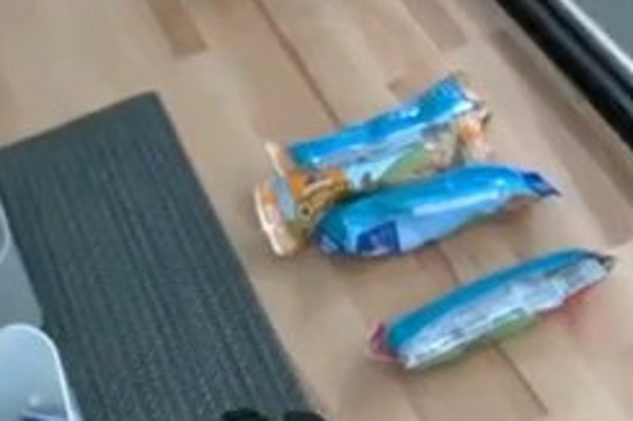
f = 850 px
The real-world length of the Quaker Chewy bar near x=489, y=308 comes to approximately 12.3 cm.
The real-world width of the Quaker Chewy bar near x=489, y=308 is close to 3.0 cm.
In this image, the depth of the Quaker Chewy bar near x=489, y=308 is roughly 40.8 cm.
